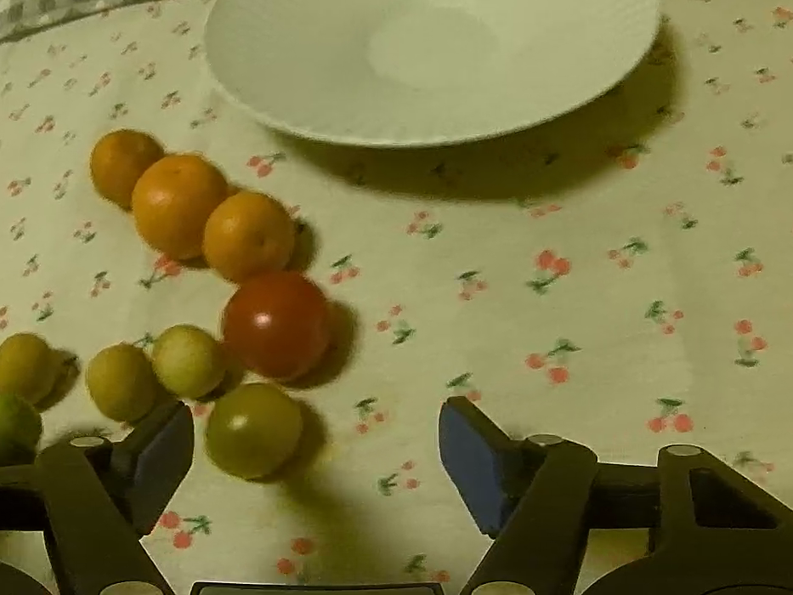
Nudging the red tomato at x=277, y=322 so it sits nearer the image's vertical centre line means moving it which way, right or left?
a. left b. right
b.

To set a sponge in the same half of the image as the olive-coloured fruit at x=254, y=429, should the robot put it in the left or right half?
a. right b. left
b.

